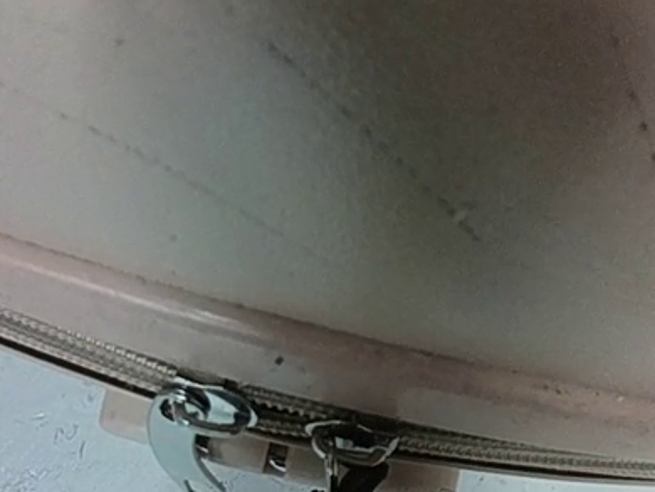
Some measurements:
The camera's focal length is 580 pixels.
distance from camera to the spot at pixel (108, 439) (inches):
7
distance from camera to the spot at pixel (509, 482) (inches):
8
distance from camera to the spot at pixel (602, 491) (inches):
8
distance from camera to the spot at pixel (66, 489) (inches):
7
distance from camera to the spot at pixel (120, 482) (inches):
7
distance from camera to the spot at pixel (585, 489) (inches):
8
